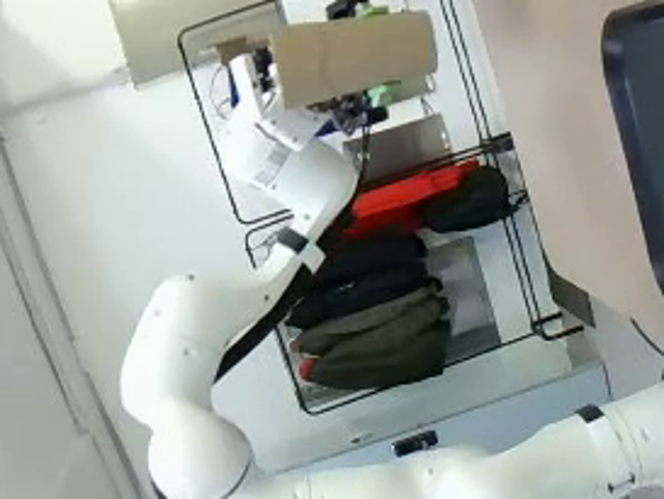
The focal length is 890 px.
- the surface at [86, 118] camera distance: 455 cm
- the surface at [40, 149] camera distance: 459 cm
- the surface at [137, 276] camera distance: 465 cm
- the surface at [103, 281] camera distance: 467 cm
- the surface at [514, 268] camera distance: 399 cm
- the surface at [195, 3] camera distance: 442 cm
